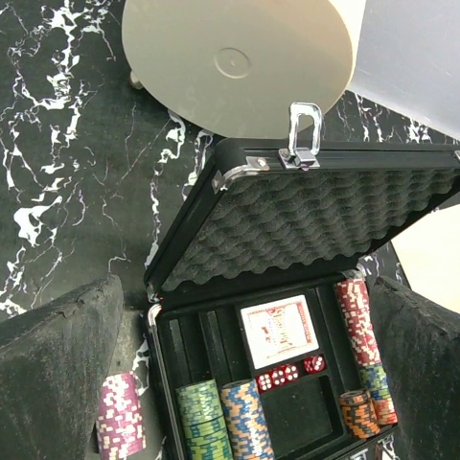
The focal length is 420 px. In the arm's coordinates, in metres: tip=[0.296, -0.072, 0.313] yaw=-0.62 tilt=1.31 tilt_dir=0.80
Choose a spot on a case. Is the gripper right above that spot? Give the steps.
Case: pixel (311, 225)
Spot straight below the gripper: (90, 356)
Error right in the picture ≈ 0.166 m
Error up in the picture ≈ 0.121 m
Picture right, in the arm's axes = (cos(yaw), sin(yaw)) = (cos(-0.62), sin(-0.62)) = (0.814, -0.581)
Picture up, in the arm's axes = (-sin(yaw), cos(yaw)) = (0.581, 0.814)
Move = error right × picture right + error up × picture up = 0.166 × (0.814, -0.581) + 0.121 × (0.581, 0.814) = (0.205, 0.002) m
Goal = tip + move = (0.296, -0.072) + (0.205, 0.002) = (0.501, -0.070) m
Distance to move = √(0.205² + 0.002²) = 0.205 m
Lined up (within 0.02 m)? 0.205 ≥ 0.02, so no
